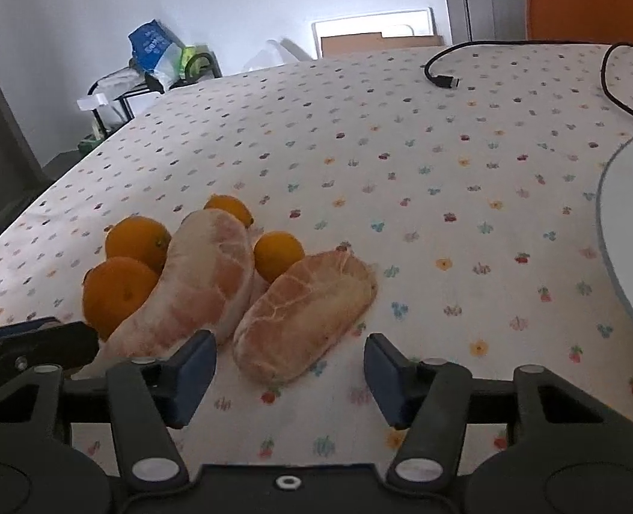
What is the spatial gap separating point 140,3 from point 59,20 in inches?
21.56

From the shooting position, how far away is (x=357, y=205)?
0.25 m

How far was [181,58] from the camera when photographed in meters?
1.68

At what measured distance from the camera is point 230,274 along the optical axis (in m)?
0.20

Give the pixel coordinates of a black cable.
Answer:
[516,43]

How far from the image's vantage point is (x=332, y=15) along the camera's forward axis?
1.53 m

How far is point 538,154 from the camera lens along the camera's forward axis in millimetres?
247

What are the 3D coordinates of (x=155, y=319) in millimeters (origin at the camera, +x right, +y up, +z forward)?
(-68, -27, 180)

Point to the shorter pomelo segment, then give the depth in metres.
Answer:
(303,315), 0.179 metres

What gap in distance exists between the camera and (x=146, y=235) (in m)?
0.22

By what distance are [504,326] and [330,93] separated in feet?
0.94

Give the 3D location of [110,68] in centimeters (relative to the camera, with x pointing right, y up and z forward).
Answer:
(-102.9, 94.1, 194.4)

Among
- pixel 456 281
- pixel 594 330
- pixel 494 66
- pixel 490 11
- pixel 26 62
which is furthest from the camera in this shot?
pixel 26 62

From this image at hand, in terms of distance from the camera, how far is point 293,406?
0.16 meters

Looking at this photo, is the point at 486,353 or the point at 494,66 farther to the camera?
the point at 494,66

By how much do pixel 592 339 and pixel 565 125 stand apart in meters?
0.18

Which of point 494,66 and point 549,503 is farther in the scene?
point 494,66

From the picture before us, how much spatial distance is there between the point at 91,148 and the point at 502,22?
6.307 feet

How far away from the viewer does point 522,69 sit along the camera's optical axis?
34.7cm
